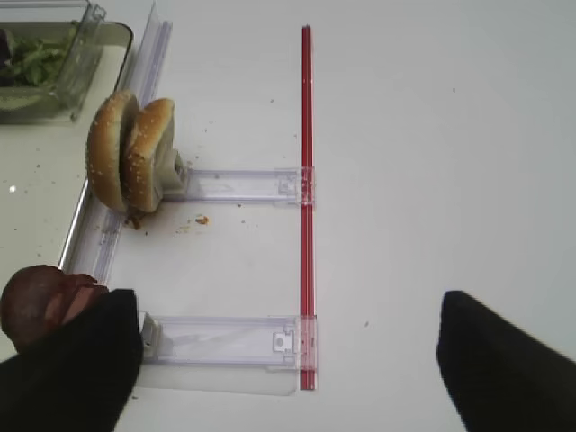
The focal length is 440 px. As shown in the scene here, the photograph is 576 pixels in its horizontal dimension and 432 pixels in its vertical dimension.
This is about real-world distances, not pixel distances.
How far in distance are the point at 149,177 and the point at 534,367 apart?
283 millimetres

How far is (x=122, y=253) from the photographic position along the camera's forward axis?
0.360 meters

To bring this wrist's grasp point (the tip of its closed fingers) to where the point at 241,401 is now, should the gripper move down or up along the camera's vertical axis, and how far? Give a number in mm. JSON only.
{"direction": "down", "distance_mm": 103}

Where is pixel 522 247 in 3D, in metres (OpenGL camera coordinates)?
(0.189, -0.036, -0.362)

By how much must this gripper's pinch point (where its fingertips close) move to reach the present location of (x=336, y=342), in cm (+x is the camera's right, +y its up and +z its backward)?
(3.4, -7.0, -20.3)

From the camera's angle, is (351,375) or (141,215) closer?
(351,375)

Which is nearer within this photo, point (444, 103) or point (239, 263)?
point (239, 263)

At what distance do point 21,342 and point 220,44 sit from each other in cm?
36.2

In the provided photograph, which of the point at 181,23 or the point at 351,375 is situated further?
the point at 181,23

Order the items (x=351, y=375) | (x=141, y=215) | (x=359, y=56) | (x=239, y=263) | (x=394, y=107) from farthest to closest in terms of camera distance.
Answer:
(x=359, y=56) → (x=394, y=107) → (x=141, y=215) → (x=239, y=263) → (x=351, y=375)

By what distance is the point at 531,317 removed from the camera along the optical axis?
33.2 centimetres

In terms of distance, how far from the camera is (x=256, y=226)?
0.373m

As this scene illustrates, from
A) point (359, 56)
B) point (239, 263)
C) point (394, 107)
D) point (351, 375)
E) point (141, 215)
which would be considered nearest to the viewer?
point (351, 375)

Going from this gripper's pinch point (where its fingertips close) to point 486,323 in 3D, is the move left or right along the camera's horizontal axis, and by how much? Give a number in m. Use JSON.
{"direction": "right", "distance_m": 0.043}

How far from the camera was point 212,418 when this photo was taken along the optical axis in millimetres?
297

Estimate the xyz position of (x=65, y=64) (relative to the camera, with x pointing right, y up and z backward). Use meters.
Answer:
(-0.209, 0.128, -0.411)

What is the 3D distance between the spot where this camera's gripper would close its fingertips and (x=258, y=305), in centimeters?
22.3

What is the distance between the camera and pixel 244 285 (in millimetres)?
344

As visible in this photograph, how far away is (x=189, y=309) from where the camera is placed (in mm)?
335

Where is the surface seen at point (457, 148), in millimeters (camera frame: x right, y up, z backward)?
(157, 50, -416)

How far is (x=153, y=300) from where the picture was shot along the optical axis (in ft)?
1.112

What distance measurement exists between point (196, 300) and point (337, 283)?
0.362 feet

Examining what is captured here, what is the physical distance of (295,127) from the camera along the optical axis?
43.2 cm

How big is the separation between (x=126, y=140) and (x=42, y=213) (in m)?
0.123

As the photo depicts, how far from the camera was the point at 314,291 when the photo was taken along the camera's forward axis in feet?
1.124

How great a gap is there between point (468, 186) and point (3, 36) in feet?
1.584

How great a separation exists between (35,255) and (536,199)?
42.3 centimetres
